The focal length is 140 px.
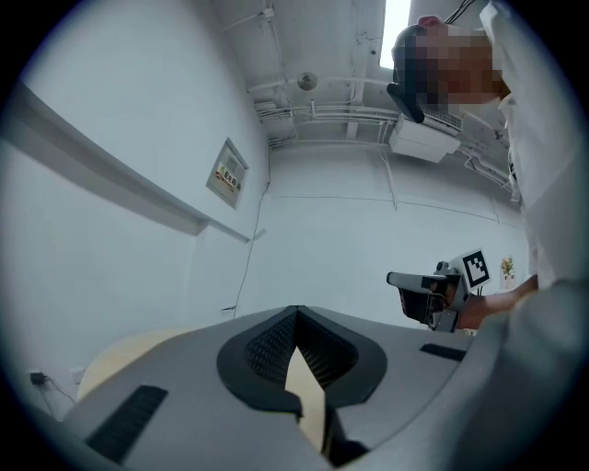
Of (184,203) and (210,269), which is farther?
(210,269)

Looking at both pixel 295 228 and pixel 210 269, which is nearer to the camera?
pixel 210 269

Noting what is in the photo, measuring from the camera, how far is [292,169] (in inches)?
74.45

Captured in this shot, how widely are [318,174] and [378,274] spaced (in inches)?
59.52

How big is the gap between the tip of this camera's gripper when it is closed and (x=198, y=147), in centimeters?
114.9

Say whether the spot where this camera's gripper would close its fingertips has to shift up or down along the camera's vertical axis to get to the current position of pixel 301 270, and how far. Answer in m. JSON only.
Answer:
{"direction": "down", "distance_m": 0.323}

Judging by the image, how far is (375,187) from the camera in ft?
5.508

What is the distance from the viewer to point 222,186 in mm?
1102

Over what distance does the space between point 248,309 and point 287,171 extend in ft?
6.311

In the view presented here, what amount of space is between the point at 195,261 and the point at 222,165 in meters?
0.855

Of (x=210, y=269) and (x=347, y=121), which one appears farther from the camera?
(x=347, y=121)

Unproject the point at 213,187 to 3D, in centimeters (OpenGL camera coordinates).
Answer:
(-66.5, 41.9, -100.1)

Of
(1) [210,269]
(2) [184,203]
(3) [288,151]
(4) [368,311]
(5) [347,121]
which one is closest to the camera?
(2) [184,203]

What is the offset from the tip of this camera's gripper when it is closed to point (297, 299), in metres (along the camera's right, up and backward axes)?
(0.021, -0.638, -1.366)

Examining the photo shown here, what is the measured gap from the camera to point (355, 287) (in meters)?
1.422

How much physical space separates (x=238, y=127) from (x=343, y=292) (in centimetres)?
207.8

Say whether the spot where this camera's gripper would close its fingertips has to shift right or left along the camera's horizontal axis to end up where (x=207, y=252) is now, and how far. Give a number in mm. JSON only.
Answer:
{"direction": "left", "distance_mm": 721}

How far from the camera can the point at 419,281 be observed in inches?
7.06

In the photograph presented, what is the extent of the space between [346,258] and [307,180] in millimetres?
1153

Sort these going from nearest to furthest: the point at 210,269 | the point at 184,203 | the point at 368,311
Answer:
the point at 184,203 → the point at 210,269 → the point at 368,311

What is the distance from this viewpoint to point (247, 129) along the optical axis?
49.74 inches

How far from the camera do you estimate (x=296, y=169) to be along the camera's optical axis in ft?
6.170

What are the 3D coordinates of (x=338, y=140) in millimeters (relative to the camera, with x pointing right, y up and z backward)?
(656, 1495, -1798)

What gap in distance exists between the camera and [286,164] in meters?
1.923

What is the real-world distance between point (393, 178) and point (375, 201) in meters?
0.526

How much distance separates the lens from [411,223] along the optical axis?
4.914 ft

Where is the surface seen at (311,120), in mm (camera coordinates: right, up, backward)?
(224, 1619, -1544)
